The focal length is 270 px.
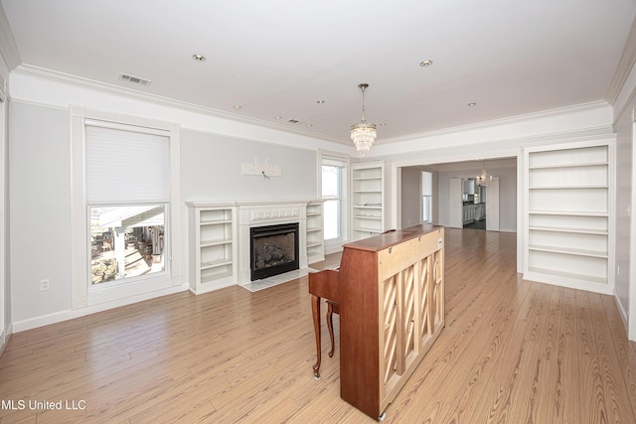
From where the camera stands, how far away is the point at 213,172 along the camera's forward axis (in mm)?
4277

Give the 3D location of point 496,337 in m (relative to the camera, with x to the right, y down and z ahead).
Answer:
(1.72, 1.21, 2.63)

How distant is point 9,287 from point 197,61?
2949 millimetres

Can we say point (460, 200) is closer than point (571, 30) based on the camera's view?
No

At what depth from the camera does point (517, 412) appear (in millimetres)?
1718

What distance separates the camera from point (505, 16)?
6.65 feet

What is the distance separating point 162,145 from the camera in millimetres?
3795

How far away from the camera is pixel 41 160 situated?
2.91 metres

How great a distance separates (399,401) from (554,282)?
12.6ft

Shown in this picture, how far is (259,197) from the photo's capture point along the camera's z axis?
493cm

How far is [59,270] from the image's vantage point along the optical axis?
9.98 feet

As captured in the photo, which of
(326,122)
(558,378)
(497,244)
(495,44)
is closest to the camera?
(558,378)

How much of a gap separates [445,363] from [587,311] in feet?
7.62

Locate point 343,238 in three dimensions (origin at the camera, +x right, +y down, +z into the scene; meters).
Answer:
(0.63, 0.67, 6.79)

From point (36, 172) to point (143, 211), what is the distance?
3.62 feet

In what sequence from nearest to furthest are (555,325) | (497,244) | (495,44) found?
1. (495,44)
2. (555,325)
3. (497,244)

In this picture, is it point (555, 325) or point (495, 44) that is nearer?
point (495, 44)

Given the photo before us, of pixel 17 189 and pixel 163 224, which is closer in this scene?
pixel 17 189

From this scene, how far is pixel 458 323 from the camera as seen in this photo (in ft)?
9.62

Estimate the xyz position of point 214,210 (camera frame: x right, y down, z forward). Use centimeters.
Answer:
(-163, -3, 427)

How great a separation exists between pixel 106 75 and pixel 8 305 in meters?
2.55

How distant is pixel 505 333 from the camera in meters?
2.71

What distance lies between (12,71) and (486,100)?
5.54 m
